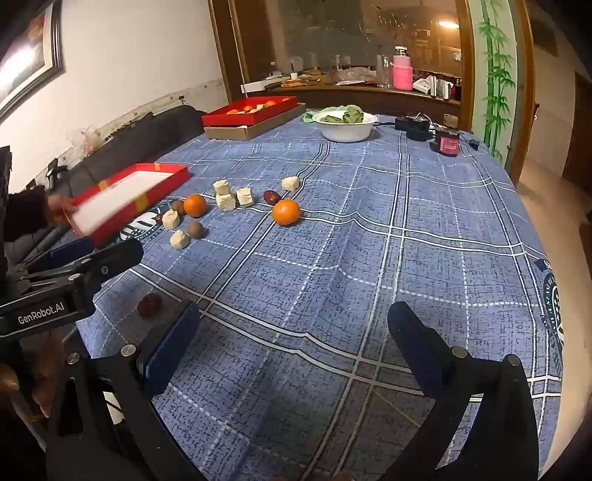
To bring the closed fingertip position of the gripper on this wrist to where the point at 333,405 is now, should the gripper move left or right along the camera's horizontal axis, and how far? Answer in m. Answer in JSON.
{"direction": "right", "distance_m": 0.025}

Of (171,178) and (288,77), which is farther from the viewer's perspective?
(288,77)

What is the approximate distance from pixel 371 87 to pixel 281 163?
2.104 ft

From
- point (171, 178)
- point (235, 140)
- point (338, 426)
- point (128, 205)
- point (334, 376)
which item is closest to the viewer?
point (338, 426)

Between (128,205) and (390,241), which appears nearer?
(390,241)

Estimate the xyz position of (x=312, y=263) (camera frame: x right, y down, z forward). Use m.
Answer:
(0.019, 0.021, 0.219)

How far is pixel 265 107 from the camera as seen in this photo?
2.021ft

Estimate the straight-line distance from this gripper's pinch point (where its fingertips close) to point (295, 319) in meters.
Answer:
0.051

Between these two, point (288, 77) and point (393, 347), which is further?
point (288, 77)

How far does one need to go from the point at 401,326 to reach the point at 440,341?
0.021m

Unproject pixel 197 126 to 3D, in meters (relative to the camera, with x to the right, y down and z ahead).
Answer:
(-0.636, -0.768, 1.288)

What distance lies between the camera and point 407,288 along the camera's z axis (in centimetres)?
18.0

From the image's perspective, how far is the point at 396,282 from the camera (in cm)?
18.6

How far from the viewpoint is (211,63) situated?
4.325 ft

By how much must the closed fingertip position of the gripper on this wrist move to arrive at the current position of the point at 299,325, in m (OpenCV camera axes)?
(0.004, 0.028, 0.039)

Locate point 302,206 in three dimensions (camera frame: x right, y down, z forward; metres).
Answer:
(0.012, -0.045, 0.294)

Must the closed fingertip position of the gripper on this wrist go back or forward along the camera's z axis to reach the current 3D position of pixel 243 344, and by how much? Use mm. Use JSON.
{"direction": "forward", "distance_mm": 32}

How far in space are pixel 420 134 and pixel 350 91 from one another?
49.3 cm

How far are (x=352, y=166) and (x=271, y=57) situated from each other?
1.352 m

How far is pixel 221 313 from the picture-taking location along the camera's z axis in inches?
7.27

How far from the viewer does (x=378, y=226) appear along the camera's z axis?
0.805ft

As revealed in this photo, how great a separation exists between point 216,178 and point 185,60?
1593 millimetres

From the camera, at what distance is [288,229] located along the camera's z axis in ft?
0.860

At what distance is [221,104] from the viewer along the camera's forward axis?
1.537 meters

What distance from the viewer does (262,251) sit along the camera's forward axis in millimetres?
239

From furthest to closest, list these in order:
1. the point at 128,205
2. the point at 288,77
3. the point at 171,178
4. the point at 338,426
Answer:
the point at 288,77
the point at 171,178
the point at 128,205
the point at 338,426

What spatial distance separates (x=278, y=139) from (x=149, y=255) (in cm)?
40.7
